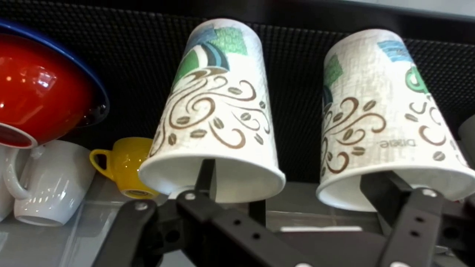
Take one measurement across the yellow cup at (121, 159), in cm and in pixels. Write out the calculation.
True size ≈ 7.4 cm
Edge pixels: (119, 139), (126, 196)
Apparent size = √((126 - 119)² + (196 - 139)²) = 57 px
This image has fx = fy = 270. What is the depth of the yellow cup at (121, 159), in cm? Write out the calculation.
Distance = focal length · true size / apparent size = 270 · 7.4 / 57 = 35.1 cm
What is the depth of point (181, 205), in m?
0.109
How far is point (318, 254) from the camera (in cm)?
8.4
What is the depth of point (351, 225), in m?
0.438
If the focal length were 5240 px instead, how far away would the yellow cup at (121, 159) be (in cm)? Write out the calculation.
Distance = focal length · true size / apparent size = 5240 · 7.4 / 57 = 680.3 cm
